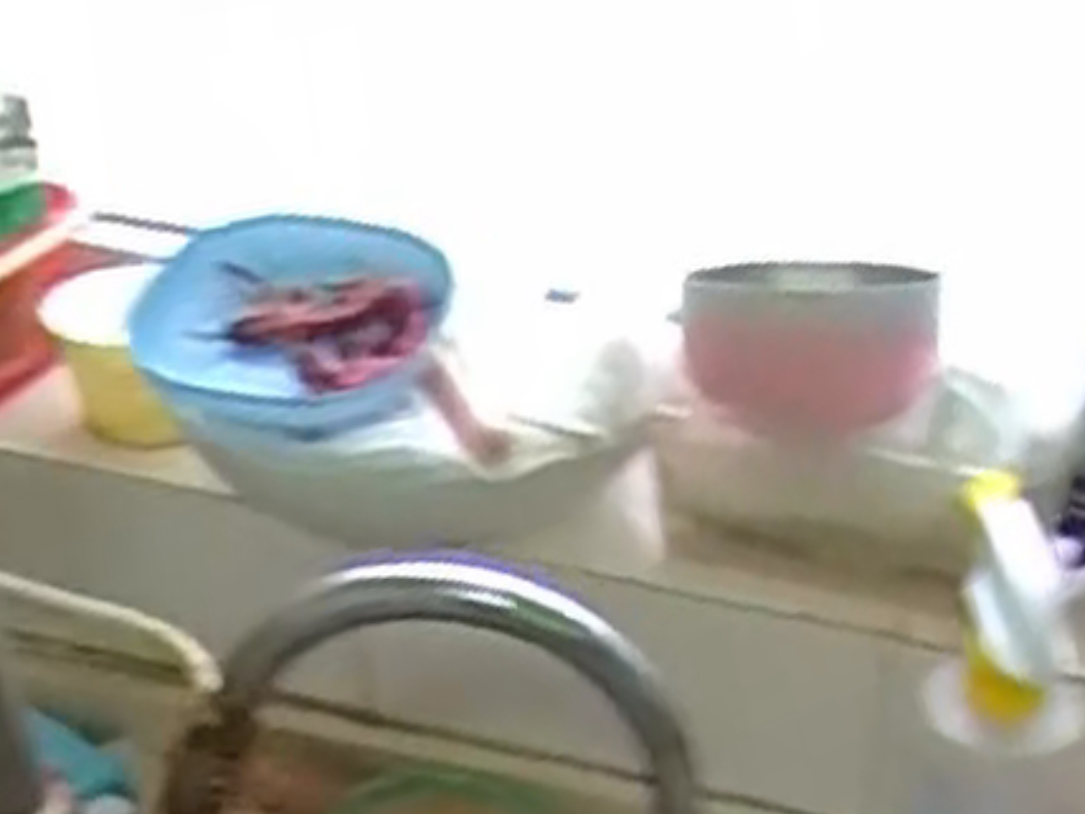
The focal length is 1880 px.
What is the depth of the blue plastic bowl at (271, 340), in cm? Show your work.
Edge pixels: (127, 319), (446, 317)
True span ≈ 14.4 cm
Span in the image = √((446 − 127)² + (319 − 317)²) = 319 px
Distance = focal length × true span / span in the image = 1880 × 14.4 / 319 = 84.9 cm
